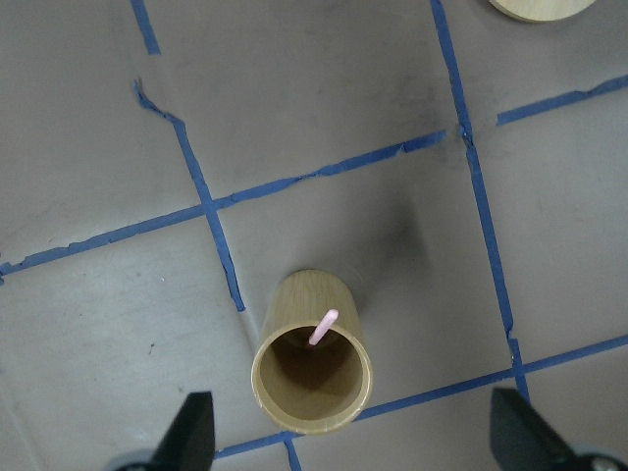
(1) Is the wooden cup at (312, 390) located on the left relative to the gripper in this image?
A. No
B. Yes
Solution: B
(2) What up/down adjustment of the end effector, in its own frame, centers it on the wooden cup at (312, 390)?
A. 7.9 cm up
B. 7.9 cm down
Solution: B
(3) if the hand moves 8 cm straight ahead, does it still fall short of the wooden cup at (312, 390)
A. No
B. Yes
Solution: B
